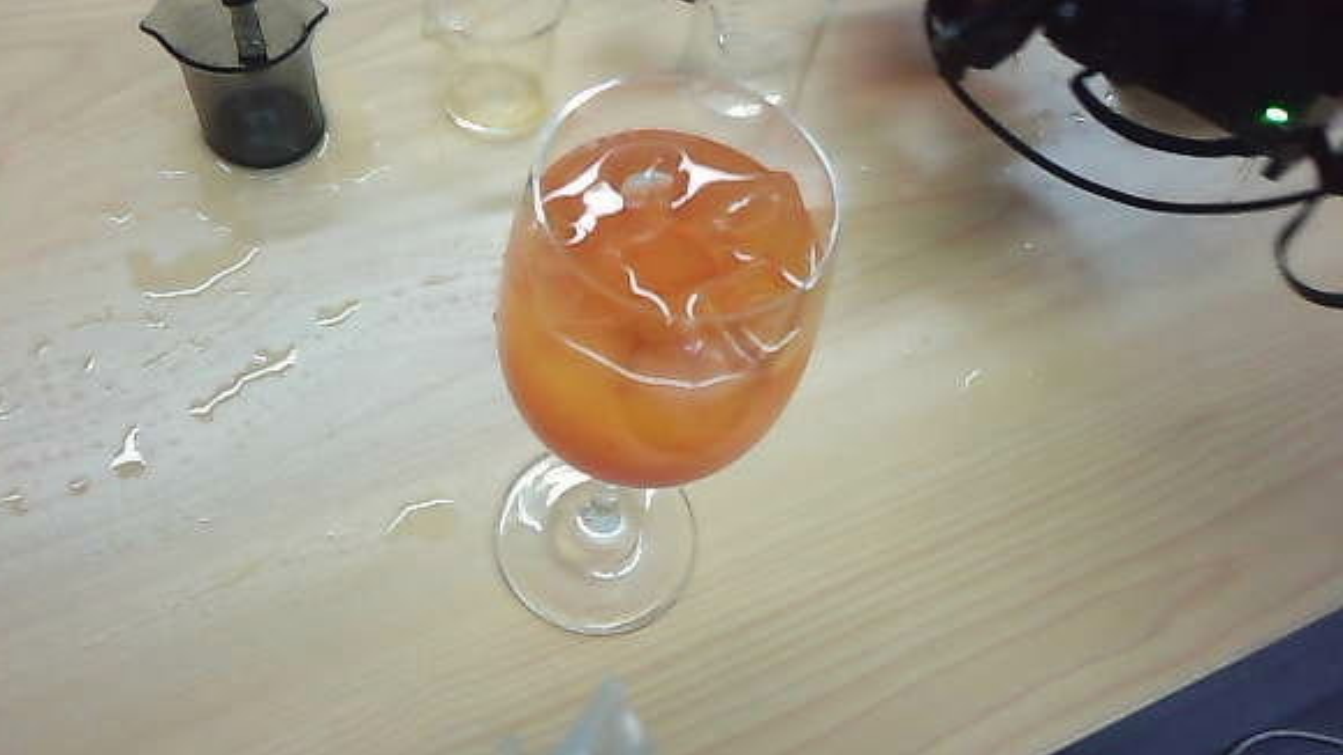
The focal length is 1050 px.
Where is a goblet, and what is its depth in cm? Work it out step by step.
Position in the image: (661, 295)
Edges: (497, 323), (792, 386)
Apparent size = sqrt((792 - 497)**2 + (386 - 323)**2) = 302 px
Physical size ~ 6.8 cm
Distance = focal length * physical size / apparent size = 1050 * 6.8 / 302 = 23.6 cm
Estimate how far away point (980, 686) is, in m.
0.375
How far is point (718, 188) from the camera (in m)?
0.237
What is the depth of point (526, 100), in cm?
47.8
